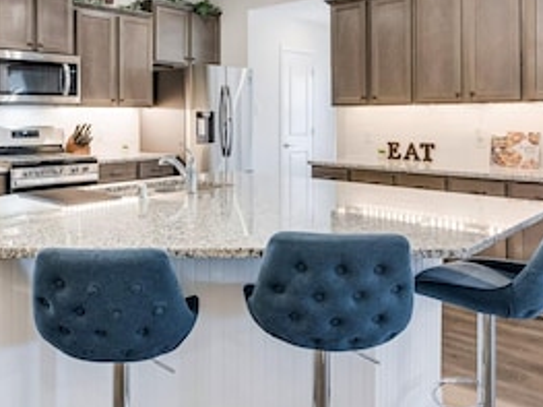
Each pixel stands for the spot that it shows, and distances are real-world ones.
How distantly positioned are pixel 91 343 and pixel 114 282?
201mm

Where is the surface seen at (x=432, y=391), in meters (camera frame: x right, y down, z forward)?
(0.67, 0.78, 2.73)

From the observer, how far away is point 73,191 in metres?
2.76

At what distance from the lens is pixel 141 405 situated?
2.19 metres

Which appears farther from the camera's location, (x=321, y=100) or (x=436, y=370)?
(x=321, y=100)

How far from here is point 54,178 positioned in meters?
4.39

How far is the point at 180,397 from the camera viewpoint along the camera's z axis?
222cm

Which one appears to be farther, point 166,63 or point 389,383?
point 166,63

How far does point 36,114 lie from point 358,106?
2873 mm

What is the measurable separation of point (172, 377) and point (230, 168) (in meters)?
3.61

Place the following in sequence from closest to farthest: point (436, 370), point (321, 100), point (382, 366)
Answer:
point (382, 366) < point (436, 370) < point (321, 100)

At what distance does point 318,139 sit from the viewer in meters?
7.35

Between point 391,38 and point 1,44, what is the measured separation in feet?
10.3

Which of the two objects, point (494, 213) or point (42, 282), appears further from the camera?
point (494, 213)

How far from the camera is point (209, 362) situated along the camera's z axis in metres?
2.22

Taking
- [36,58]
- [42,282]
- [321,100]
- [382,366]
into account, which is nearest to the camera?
[42,282]

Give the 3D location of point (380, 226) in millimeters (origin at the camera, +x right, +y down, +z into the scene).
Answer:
(357, 62, 2028)

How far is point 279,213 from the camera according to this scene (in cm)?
221

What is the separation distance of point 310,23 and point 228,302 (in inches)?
214

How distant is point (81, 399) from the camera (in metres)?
2.13

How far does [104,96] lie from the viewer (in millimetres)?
5152

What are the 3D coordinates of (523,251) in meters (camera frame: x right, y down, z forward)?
(1.55, 0.26, 3.90)

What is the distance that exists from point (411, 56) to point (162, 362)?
3.30 metres
